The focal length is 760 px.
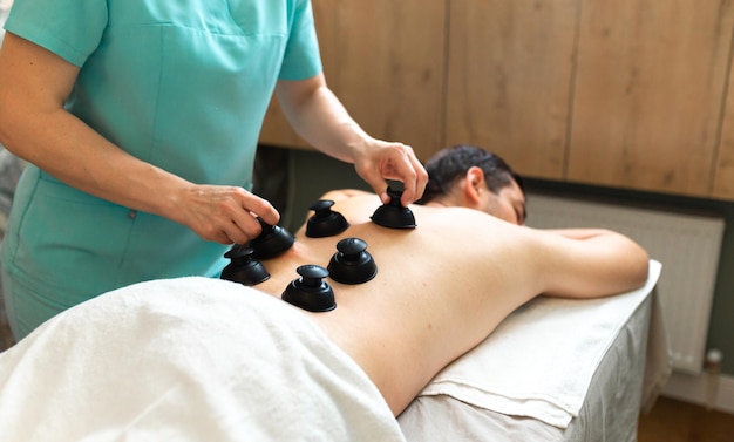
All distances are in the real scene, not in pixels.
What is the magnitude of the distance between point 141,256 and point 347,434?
0.55 meters

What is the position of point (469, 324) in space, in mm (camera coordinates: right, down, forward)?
(181, 182, 1334)

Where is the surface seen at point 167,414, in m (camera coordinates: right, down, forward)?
(-0.22, 0.22, 0.84)

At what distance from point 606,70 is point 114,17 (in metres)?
1.49

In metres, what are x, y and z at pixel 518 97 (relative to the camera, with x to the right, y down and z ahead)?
(0.46, -0.37, 2.30)

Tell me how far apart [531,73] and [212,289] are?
1.53m

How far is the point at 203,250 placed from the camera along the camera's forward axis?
55.0 inches

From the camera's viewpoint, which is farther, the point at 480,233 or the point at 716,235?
the point at 716,235

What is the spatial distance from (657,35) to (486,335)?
114 cm

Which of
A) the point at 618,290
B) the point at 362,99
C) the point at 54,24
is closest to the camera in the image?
the point at 54,24

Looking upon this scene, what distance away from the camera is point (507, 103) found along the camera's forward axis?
91.5 inches

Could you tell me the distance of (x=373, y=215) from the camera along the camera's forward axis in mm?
1386

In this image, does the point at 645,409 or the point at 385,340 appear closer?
the point at 385,340

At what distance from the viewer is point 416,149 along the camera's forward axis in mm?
2516

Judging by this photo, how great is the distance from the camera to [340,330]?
1.11 meters

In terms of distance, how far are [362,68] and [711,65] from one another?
1.06 metres

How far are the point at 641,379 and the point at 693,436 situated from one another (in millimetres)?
793

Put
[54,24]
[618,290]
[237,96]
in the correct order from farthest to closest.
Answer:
[618,290]
[237,96]
[54,24]

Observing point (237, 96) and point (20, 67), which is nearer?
point (20, 67)

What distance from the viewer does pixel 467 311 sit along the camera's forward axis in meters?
1.32

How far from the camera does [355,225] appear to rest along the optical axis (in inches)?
54.9

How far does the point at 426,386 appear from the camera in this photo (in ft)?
4.15

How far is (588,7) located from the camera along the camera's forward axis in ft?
7.00
